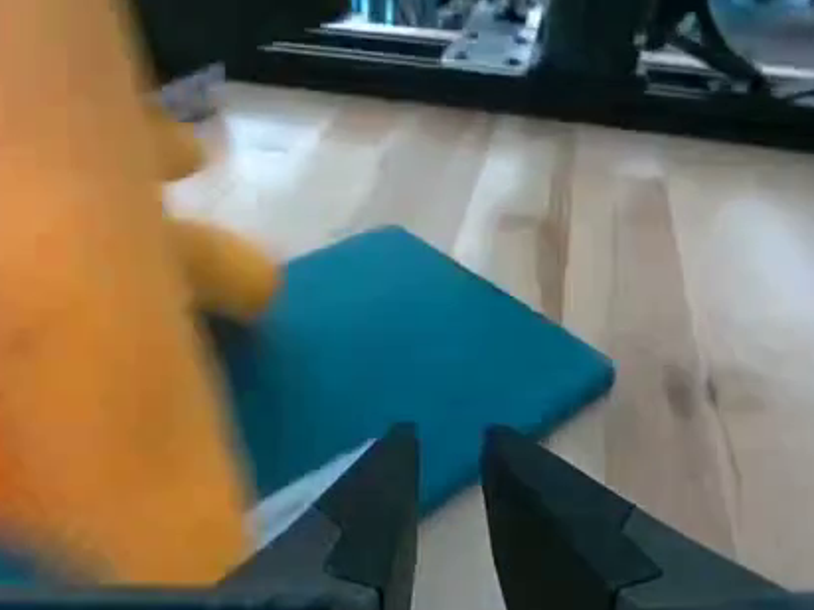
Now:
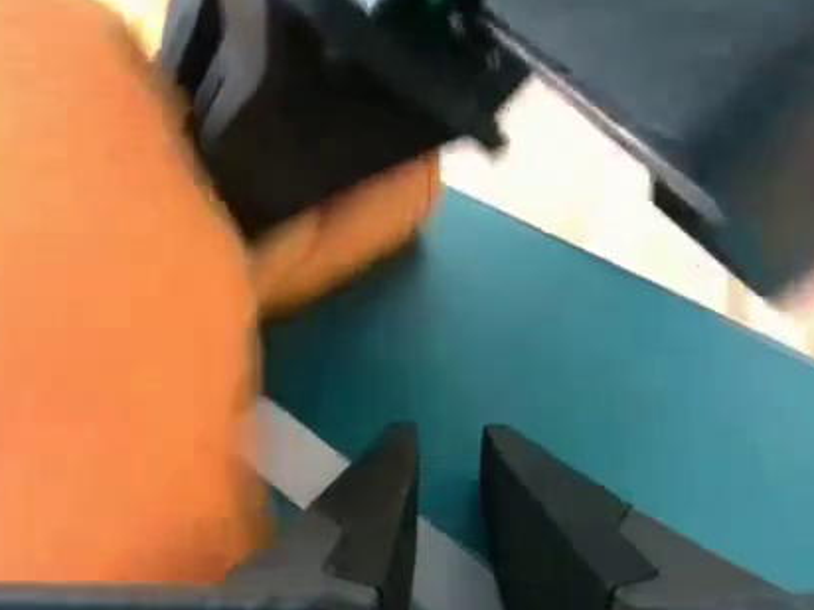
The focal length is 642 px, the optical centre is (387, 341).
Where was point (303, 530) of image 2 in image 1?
on the gripper
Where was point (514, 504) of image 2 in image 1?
on the gripper
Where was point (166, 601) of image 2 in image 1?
on the gripper
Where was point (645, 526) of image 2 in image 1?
on the gripper
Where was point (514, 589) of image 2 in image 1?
on the gripper
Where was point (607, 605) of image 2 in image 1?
on the gripper
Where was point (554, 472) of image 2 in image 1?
on the gripper
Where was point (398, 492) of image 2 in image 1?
on the gripper
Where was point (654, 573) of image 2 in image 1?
on the gripper
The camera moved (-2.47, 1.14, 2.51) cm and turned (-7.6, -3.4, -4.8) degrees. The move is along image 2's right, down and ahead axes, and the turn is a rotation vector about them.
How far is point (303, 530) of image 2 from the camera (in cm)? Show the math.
Match in image 1: it moves with the camera, so can't triangulate
Depth ≈ 6.8 cm
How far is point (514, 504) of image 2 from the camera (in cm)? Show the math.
Match in image 1: it moves with the camera, so can't triangulate
Depth ≈ 8.3 cm
